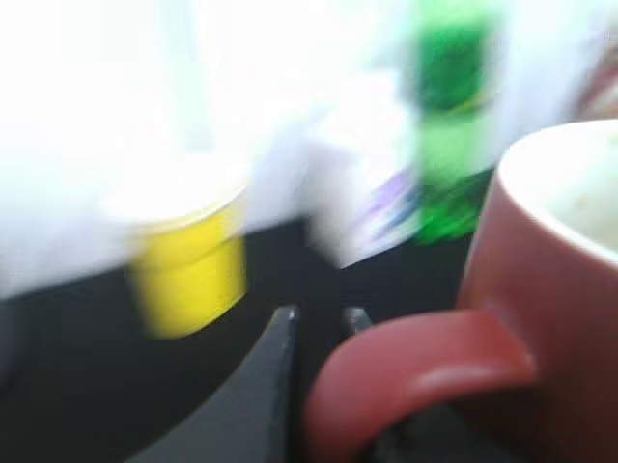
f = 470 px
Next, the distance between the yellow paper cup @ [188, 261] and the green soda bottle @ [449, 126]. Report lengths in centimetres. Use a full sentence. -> Measured point to point, the yellow paper cup @ [188, 261] and the green soda bottle @ [449, 126] are 20.1 cm apart.
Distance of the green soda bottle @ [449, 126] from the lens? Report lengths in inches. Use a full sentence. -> Along the camera's viewing axis, the green soda bottle @ [449, 126] is 13.2 in out.
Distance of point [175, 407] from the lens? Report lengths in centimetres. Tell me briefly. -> The range from the camera to point [175, 407] is 22.7 cm.
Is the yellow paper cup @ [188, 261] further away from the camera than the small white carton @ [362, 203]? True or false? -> false
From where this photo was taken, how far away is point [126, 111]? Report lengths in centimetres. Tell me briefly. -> Point [126, 111] appears at a camera distance of 33.8 cm.
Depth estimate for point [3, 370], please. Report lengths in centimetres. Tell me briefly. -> Point [3, 370] appears at a camera distance of 25.9 cm.
